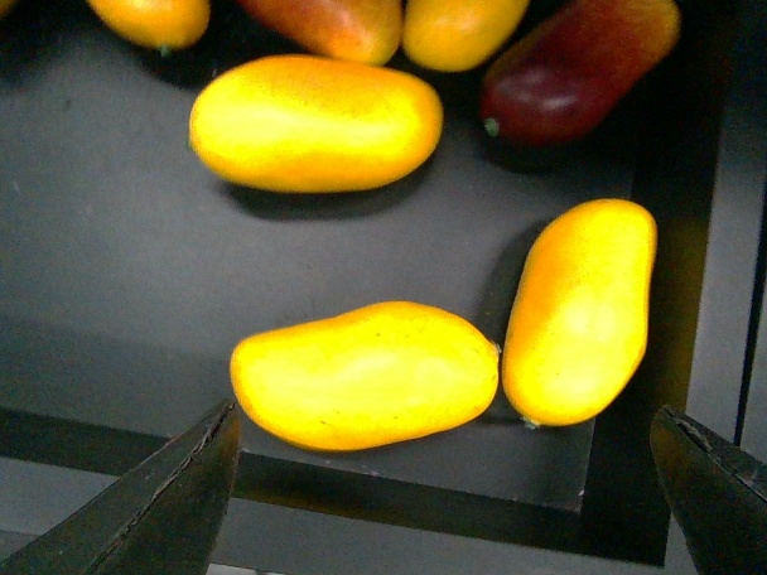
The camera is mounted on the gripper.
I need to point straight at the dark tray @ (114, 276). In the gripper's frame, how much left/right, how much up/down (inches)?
5.9 left, 1.5 down
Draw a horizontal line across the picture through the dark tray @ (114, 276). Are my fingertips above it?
no
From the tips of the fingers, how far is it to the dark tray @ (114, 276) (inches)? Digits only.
8.3
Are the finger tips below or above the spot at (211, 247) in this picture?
below
